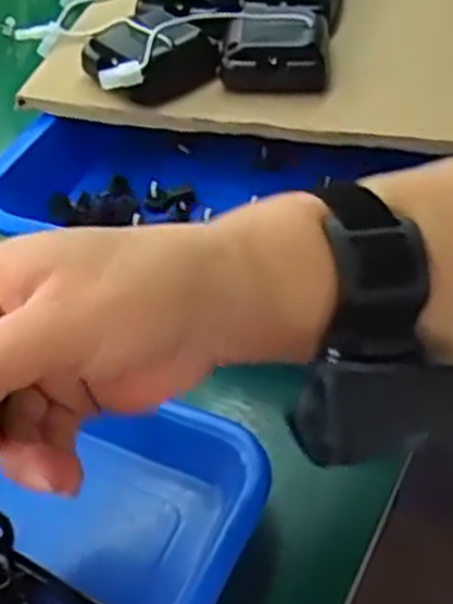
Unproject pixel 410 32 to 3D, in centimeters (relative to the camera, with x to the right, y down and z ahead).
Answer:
(18.9, -27.9, 85.8)

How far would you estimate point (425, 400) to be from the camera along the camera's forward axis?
304 mm

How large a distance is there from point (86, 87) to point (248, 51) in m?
0.105

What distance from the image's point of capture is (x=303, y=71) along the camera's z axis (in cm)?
49.8

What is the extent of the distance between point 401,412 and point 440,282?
0.048m

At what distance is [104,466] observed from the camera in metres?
0.422

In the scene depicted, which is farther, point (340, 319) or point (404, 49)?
point (404, 49)

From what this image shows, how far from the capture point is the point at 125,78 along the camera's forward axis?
485mm

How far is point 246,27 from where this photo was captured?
51.0 cm

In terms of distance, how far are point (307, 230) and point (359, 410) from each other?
6.3 cm

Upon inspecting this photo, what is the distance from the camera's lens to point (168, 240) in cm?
27.3

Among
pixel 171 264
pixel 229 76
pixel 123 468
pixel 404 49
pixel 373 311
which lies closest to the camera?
pixel 171 264

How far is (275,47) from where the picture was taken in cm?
49.8

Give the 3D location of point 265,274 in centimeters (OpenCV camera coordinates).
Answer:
(1.3, -1.0, 28.7)

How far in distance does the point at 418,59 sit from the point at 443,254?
0.649m

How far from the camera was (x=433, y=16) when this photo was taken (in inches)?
32.85

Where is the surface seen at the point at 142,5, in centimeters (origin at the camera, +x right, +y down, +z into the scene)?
(-5.7, -20.3, 55.8)

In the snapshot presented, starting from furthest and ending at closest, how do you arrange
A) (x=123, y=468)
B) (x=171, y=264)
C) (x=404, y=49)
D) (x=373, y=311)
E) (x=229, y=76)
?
1. (x=404, y=49)
2. (x=229, y=76)
3. (x=123, y=468)
4. (x=373, y=311)
5. (x=171, y=264)

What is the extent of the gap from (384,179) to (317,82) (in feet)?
0.676

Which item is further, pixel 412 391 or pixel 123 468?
pixel 123 468

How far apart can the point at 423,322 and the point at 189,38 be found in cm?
27.9

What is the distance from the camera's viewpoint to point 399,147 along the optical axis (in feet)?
1.575

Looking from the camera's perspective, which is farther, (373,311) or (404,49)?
(404,49)
